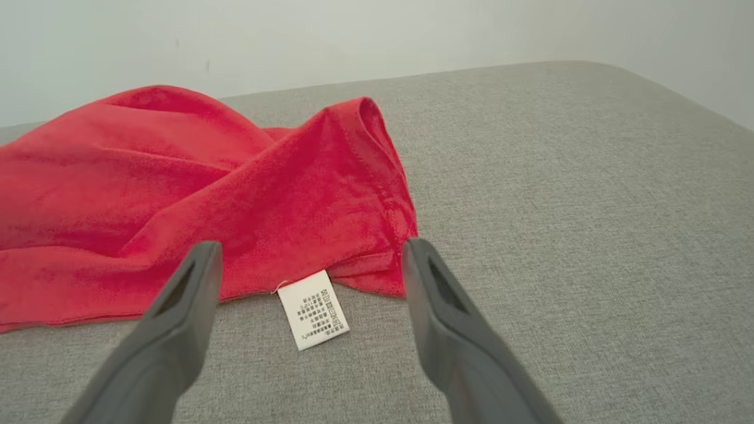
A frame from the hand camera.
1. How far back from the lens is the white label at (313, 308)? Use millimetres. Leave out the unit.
211
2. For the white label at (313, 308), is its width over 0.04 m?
no
